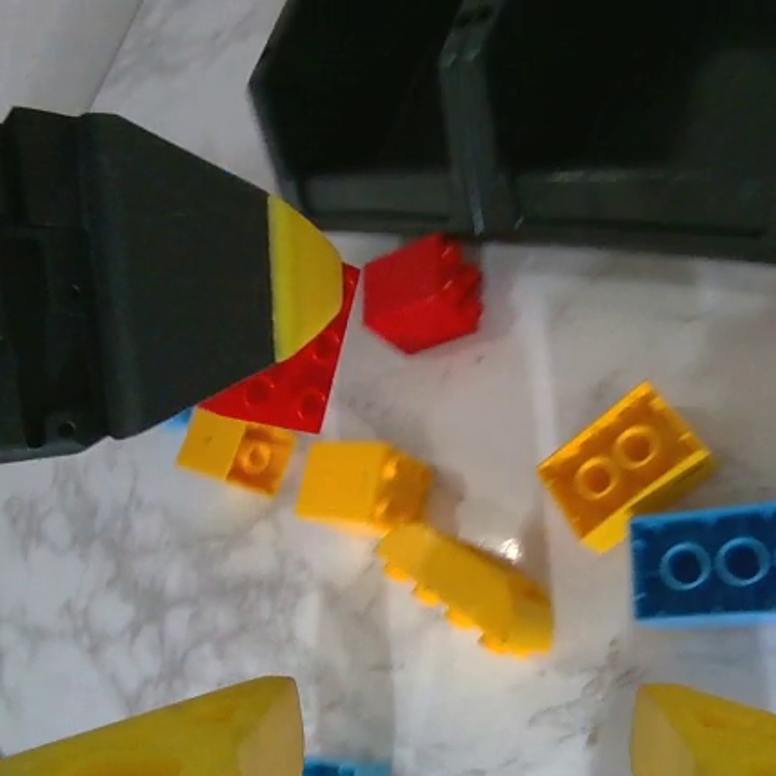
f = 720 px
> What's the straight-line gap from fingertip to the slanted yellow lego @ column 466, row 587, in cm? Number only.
13.8
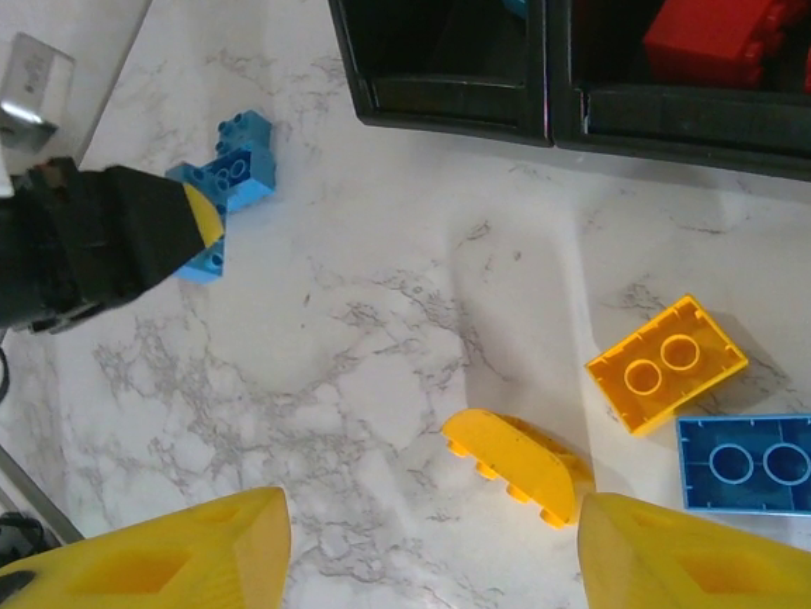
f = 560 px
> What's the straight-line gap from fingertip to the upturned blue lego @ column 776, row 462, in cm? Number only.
14.3
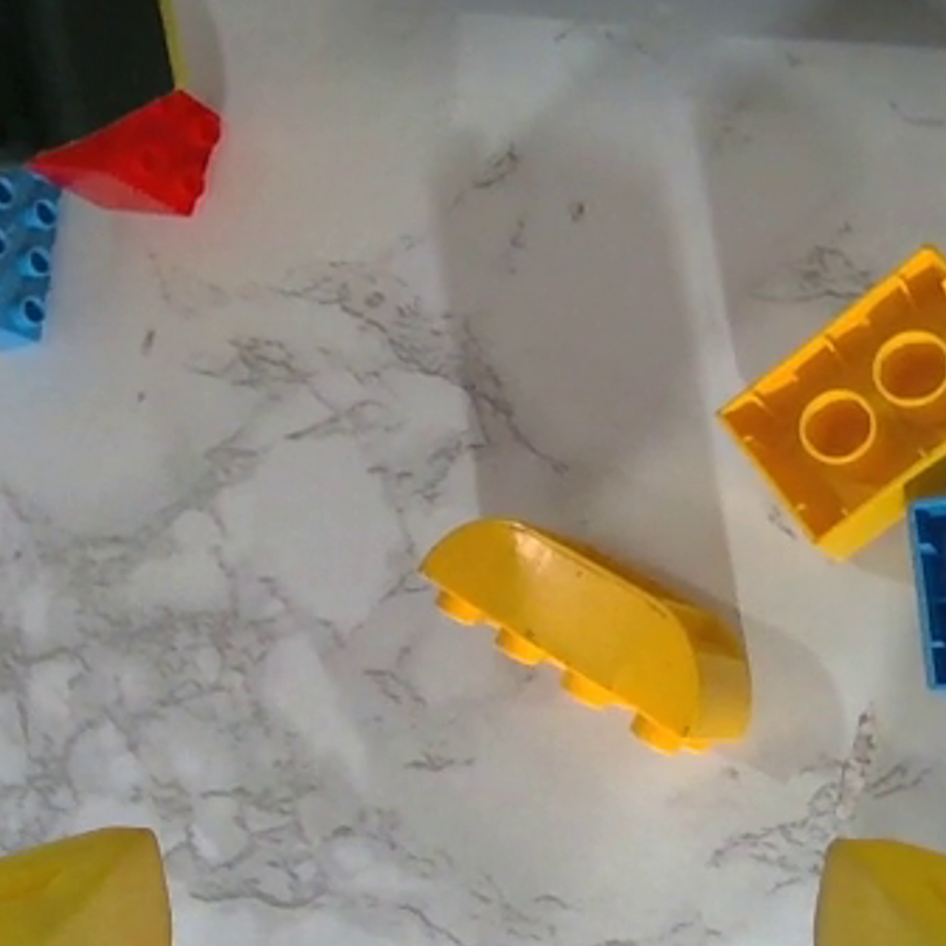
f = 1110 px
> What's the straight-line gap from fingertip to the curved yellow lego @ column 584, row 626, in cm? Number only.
10.7
